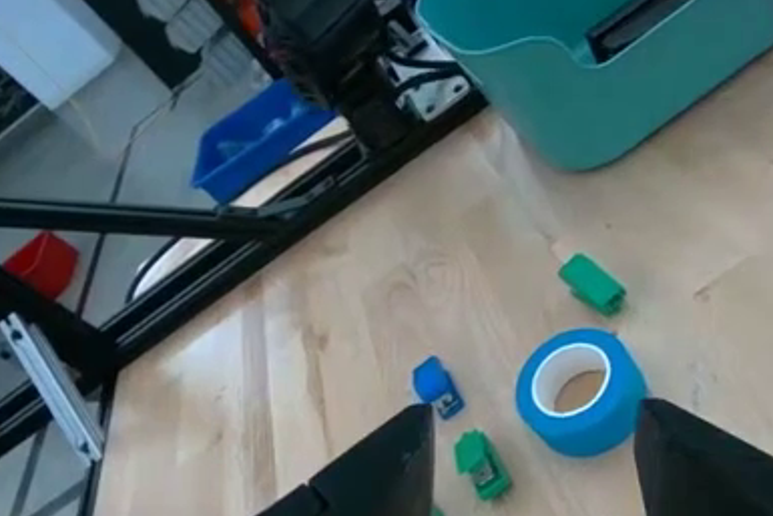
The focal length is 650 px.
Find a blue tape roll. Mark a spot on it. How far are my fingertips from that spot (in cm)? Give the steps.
Where the fingertips would meet: pixel (535, 427), depth ≈ 10.9 cm
Blue tape roll: pixel (581, 432), depth ≈ 31.0 cm
Ahead = object depth - fingertip depth = 31.0 - 10.9 = 20.1 cm
Right of the fingertips ≈ 4.1 cm
Down from the fingertips ≈ 3.7 cm
Total distance = √(ahead² + right² + down²) = √(20.1² + 4.1² + 3.7²) = 20.8 cm
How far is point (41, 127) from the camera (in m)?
4.745
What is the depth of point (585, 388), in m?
0.343
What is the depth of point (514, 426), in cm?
36.0
